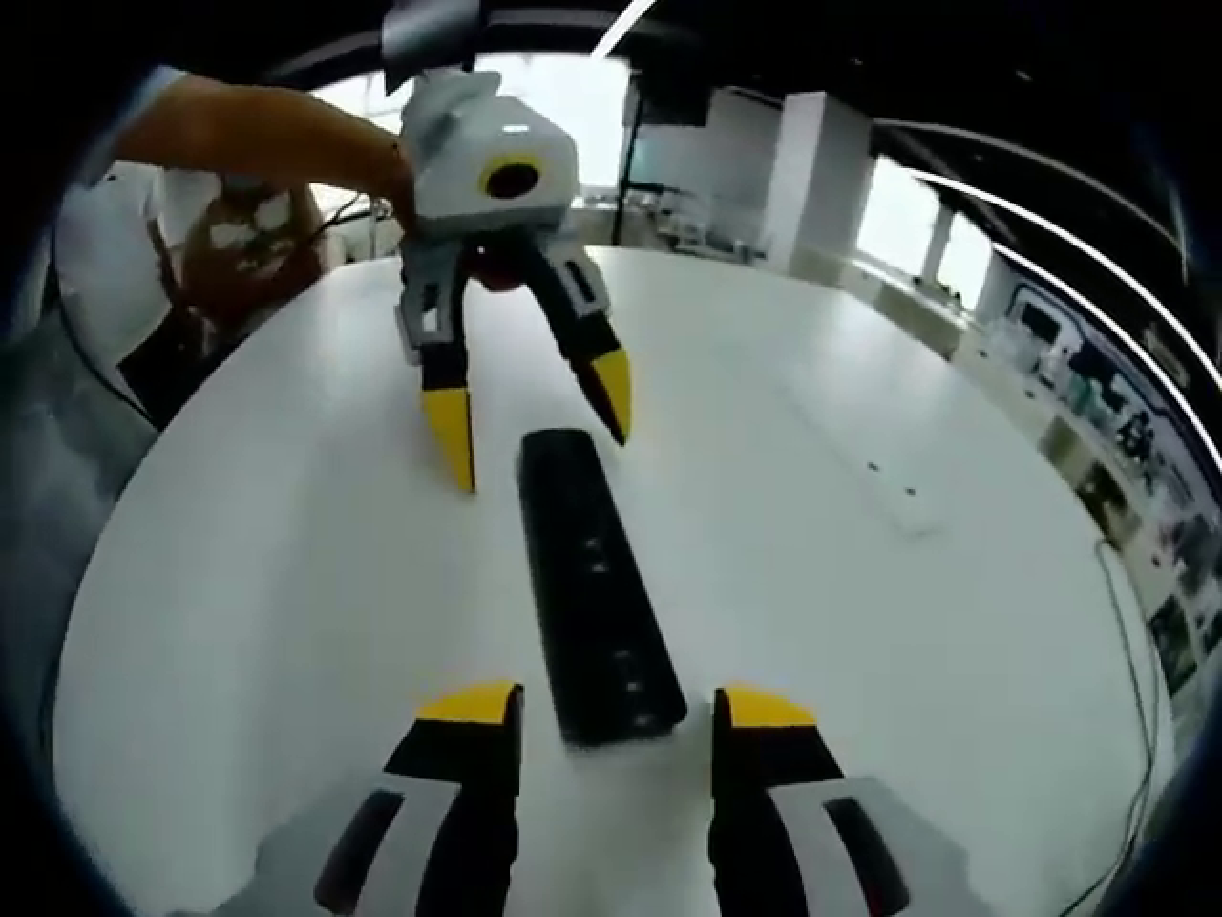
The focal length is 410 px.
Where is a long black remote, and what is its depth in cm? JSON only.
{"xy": [617, 692], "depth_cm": 11.6}
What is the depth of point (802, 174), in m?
2.385
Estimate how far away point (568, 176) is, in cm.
13.8
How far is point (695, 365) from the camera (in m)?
0.318
